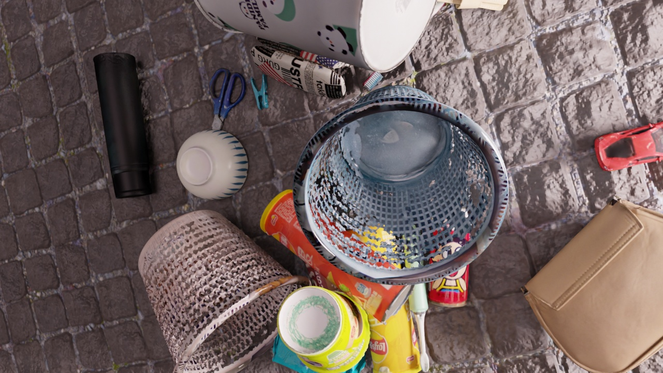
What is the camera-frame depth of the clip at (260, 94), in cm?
76.4
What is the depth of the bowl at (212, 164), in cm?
76.3
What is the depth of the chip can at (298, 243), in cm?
63.0
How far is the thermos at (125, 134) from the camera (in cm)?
82.7
